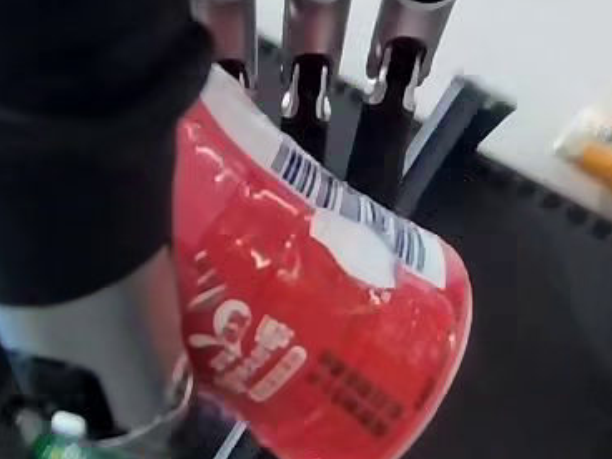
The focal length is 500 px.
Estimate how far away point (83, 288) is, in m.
0.069
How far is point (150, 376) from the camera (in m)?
0.078
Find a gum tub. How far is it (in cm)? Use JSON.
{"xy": [325, 338], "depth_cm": 9.1}
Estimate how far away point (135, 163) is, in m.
0.062
